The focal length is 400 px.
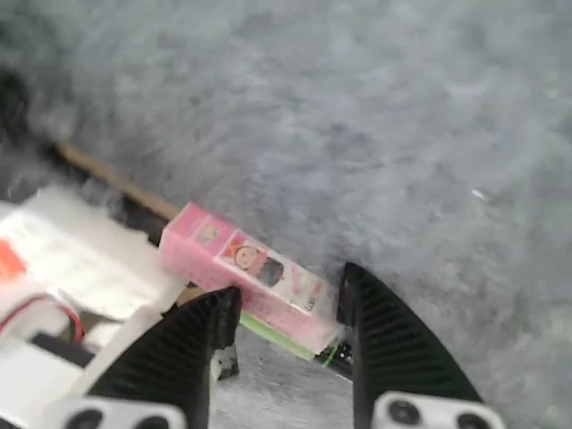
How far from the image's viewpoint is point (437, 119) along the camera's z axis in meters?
0.10

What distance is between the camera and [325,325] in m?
0.14

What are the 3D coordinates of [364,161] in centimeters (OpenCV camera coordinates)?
(1.9, -1.5, 10.9)

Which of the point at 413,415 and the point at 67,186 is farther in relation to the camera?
the point at 67,186

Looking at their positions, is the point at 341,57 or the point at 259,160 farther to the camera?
the point at 259,160

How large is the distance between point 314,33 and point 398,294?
0.274ft

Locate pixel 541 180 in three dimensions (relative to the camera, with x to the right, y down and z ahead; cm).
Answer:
(5.9, -0.8, 9.7)

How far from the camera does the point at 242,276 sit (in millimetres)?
134

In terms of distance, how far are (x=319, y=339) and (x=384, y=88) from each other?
0.09 metres

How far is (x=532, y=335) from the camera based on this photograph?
0.406 ft

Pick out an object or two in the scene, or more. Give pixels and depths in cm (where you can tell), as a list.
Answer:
- pink box (240, 267): 13.5 cm
- green strip (276, 336)

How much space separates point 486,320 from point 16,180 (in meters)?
0.16

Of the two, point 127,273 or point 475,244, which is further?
point 127,273

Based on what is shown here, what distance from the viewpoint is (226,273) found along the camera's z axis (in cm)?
13.6

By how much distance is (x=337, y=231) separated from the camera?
0.13m

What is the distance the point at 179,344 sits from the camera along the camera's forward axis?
9.5cm

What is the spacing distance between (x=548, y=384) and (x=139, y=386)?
0.13 metres

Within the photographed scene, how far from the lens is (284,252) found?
139 mm
